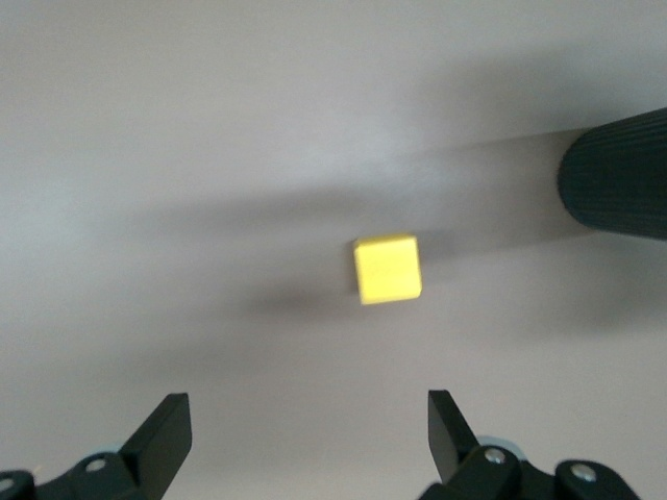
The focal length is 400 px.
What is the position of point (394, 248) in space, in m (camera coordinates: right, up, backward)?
(0.050, 0.003, -0.345)

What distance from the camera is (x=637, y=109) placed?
1.196ft

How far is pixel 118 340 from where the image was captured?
0.410 m

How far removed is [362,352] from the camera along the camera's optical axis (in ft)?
1.327

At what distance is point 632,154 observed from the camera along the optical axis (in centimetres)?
27.7

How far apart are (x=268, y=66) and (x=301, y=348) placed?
27.2 centimetres

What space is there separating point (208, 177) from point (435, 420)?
319 mm

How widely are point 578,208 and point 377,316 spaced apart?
0.207 metres

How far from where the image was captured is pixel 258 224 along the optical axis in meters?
0.389

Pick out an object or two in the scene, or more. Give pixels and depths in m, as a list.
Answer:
- yellow block [387, 269]: 0.348 m
- dark ribbed cylinder [615, 172]: 0.293 m

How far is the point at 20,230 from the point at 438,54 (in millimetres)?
437

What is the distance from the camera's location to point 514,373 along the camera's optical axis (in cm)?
40.3

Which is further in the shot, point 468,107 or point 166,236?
point 166,236

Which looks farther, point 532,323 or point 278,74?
point 532,323

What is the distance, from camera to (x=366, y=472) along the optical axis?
16.65 inches

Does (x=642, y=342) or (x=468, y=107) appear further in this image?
(x=642, y=342)

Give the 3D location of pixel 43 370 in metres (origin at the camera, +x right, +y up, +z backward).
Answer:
(-0.306, -0.124, -0.417)

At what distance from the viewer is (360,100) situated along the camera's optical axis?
0.371 m
